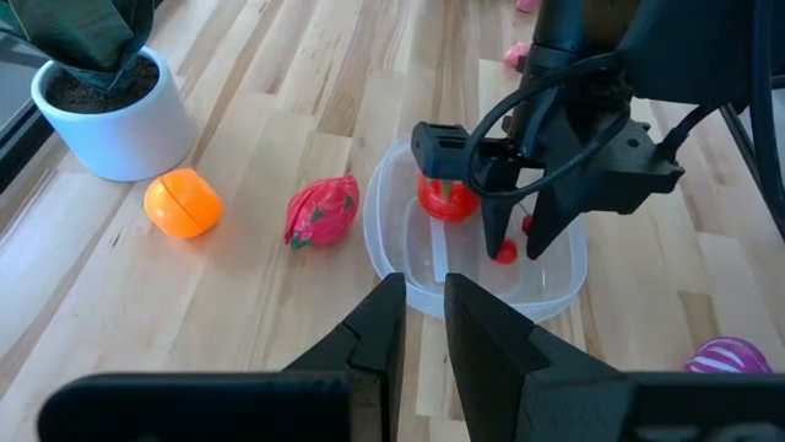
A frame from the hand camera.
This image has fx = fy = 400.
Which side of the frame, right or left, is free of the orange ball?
Right

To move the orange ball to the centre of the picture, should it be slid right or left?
Right

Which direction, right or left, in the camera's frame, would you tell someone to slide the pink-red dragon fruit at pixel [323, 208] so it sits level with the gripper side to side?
Right

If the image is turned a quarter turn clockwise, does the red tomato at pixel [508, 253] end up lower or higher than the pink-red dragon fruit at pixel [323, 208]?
Lower

